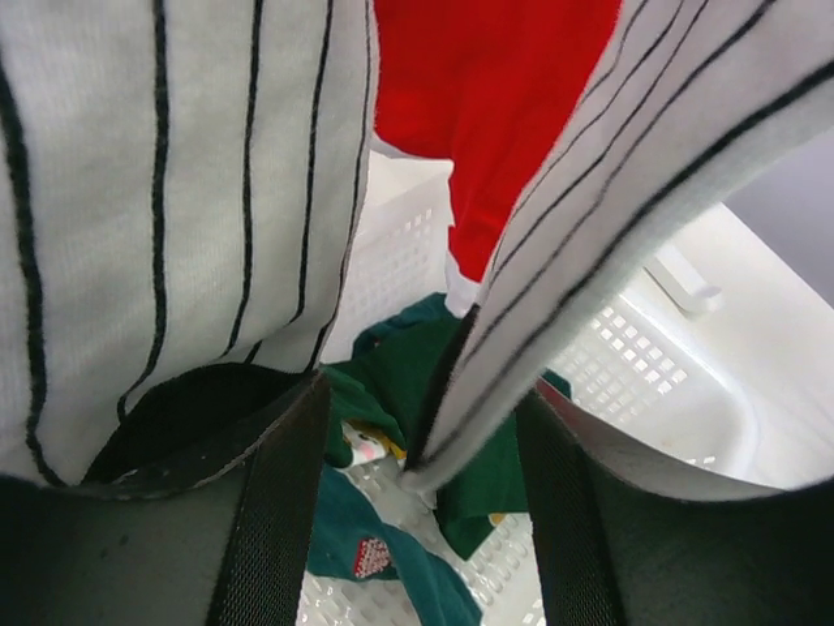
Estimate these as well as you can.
Input: please estimate depth for the green fabric near (345, 521)
Answer in a sentence.
Output: The camera is separated from the green fabric near (345, 521) by 0.262 m.
Input: How far across, left or right, is the green fabric near (345, 521) from the jaws? Answer in a sentence.
Output: The lateral move that lines the hand up with the green fabric near (345, 521) is 0.039 m left.
